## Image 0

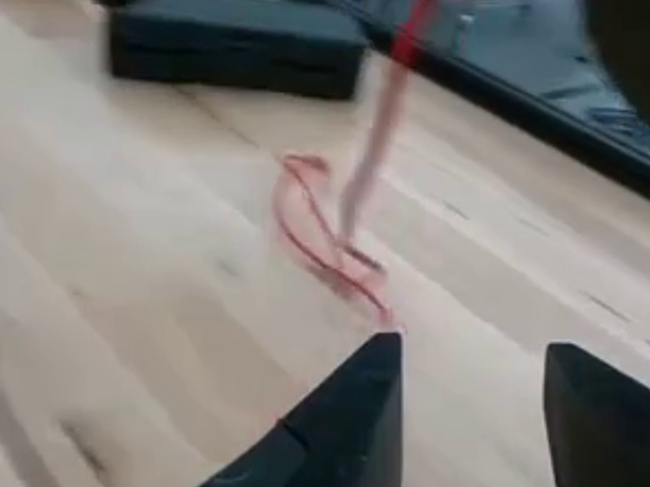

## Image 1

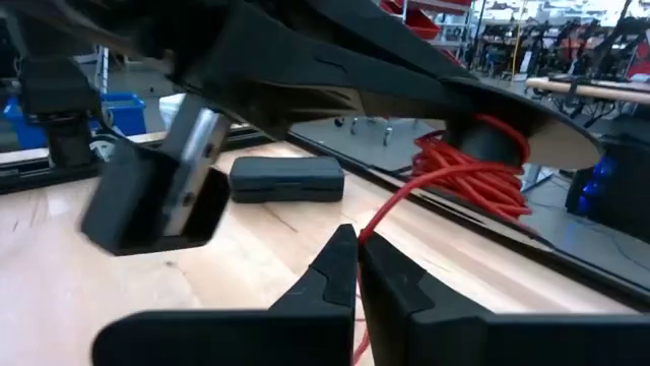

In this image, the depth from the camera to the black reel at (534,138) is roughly 10.6 cm.
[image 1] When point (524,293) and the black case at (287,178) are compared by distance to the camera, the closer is point (524,293).
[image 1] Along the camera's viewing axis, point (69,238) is 35.8 cm out.
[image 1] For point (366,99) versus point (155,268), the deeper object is point (155,268).
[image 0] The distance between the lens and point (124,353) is 25.4 cm.
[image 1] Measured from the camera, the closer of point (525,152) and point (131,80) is point (525,152).
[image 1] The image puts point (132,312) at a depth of 27.4 cm.
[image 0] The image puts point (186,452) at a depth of 22.3 cm.
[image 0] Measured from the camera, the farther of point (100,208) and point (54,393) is point (100,208).
